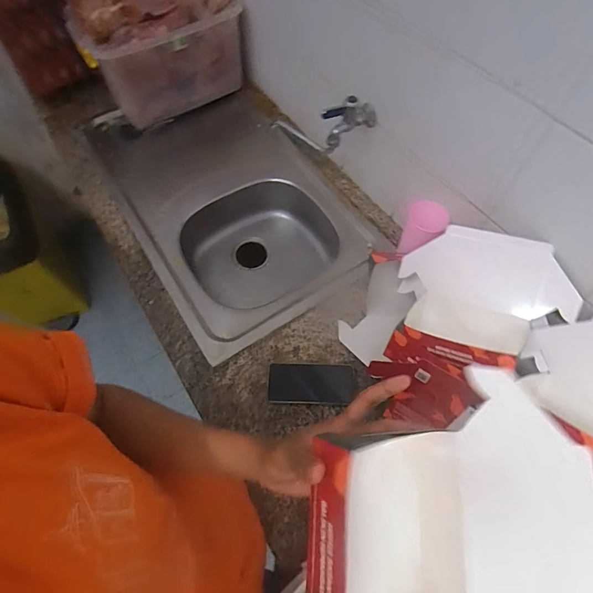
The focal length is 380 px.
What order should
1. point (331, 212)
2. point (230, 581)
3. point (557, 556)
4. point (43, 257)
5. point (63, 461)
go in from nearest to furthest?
point (63, 461), point (557, 556), point (230, 581), point (331, 212), point (43, 257)

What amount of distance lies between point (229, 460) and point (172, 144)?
108.6cm

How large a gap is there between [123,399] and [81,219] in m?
1.570

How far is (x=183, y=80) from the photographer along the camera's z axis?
3.580 ft

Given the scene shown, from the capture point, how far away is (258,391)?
742 millimetres

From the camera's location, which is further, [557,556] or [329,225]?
[329,225]

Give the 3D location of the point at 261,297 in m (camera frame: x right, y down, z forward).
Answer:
(-0.097, 0.002, 1.054)

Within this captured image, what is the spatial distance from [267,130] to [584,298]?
906 mm

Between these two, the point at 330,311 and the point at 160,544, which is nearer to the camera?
the point at 160,544

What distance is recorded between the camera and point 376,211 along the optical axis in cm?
96.6

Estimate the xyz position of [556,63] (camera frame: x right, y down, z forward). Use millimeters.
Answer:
(340, -305, 493)

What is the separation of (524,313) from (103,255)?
171.2 cm

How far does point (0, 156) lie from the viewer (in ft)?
5.024

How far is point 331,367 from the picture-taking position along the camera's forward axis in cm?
76.6

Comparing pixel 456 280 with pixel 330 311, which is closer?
pixel 456 280

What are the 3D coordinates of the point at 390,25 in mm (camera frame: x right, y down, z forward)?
(242, -694, 966)

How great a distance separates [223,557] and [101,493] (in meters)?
0.254

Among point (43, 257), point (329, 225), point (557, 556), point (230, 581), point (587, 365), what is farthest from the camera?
point (43, 257)

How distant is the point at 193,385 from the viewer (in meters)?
0.755

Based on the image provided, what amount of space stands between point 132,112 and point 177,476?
1.223 meters

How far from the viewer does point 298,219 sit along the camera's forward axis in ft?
3.762

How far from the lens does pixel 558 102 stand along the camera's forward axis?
0.501m

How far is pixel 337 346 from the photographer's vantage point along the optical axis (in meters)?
0.787
